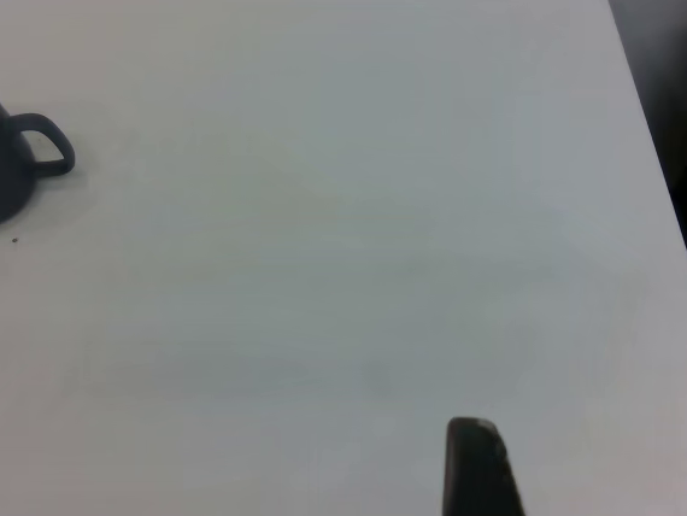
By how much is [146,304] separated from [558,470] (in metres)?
0.307

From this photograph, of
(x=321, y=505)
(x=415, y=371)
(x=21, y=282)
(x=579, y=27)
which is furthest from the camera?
(x=579, y=27)

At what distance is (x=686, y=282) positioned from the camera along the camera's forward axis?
1.788 ft

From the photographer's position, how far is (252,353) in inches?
20.28

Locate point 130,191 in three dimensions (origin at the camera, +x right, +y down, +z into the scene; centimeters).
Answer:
(-17.3, -5.4, 59.5)

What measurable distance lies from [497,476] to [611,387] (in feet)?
1.416

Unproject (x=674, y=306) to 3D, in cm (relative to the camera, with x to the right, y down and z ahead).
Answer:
(23.7, 3.5, 53.4)

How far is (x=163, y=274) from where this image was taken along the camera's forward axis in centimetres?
55.2

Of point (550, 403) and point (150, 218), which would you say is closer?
point (550, 403)

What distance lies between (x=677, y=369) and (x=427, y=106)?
29.3cm

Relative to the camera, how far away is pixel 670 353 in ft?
1.686

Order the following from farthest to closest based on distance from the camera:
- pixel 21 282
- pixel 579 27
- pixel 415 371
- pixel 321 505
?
pixel 579 27
pixel 21 282
pixel 415 371
pixel 321 505

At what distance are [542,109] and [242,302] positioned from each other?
310 mm

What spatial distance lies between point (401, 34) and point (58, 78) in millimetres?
316

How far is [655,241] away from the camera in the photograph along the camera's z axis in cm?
56.4

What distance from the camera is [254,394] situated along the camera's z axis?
1.636ft

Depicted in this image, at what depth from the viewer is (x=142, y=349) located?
1.699ft

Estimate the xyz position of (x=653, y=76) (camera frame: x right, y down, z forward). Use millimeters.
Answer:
(384, -225, 928)

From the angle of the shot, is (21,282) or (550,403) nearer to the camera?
(550,403)

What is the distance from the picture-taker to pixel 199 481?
0.467 metres

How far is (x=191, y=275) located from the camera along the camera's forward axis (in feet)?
1.807

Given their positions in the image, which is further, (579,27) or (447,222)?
(579,27)
